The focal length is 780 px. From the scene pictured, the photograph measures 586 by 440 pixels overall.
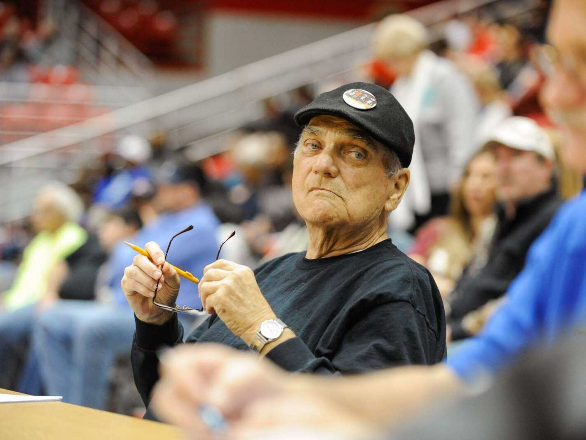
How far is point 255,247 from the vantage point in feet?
16.9

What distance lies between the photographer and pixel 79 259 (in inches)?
200

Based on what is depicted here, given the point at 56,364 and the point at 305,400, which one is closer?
the point at 305,400

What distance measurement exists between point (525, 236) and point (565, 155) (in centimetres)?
230

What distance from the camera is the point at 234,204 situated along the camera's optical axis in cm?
573

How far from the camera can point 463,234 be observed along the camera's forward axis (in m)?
3.71

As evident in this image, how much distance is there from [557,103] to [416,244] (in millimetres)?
3381

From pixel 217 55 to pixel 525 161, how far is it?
1046 centimetres

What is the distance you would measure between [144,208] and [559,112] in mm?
4305

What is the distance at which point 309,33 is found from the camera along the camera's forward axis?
13303 millimetres

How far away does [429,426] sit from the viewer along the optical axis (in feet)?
1.45

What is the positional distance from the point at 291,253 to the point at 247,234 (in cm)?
322

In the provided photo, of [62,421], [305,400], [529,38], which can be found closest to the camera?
[305,400]

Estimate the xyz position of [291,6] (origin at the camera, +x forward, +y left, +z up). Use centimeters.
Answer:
(1352, 3, 369)

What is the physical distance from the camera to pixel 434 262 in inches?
147

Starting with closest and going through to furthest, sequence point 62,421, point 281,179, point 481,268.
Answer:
1. point 62,421
2. point 481,268
3. point 281,179

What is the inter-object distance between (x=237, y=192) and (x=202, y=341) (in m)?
4.72

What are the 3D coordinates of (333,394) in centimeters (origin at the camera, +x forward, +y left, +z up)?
(58, -3, -13)

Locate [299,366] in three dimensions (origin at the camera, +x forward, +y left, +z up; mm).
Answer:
(1387, -12, -260)

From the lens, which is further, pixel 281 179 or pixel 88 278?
pixel 281 179

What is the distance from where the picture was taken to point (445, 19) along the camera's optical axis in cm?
994

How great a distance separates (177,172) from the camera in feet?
14.1

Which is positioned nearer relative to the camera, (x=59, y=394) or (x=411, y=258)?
(x=411, y=258)
